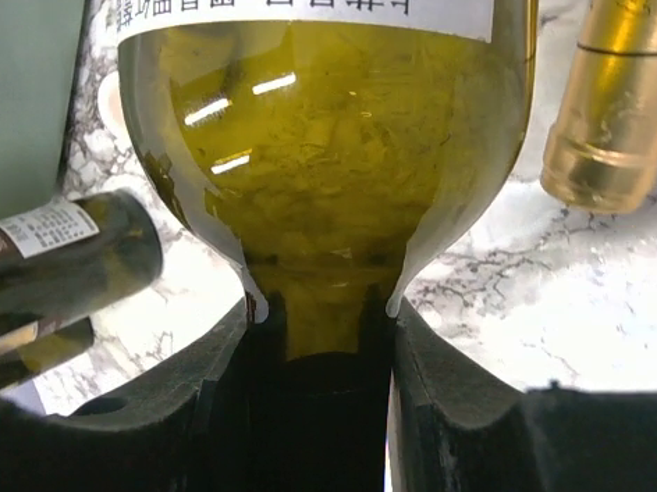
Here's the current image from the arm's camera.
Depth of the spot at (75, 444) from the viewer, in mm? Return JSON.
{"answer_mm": 45}
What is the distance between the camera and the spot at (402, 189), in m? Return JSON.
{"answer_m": 0.076}
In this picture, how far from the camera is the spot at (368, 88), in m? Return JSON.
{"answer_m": 0.070}
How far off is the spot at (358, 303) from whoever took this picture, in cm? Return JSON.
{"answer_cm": 9.4}
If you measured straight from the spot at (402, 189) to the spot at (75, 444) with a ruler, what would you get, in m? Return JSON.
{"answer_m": 0.050}
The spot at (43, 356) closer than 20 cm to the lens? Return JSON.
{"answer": false}
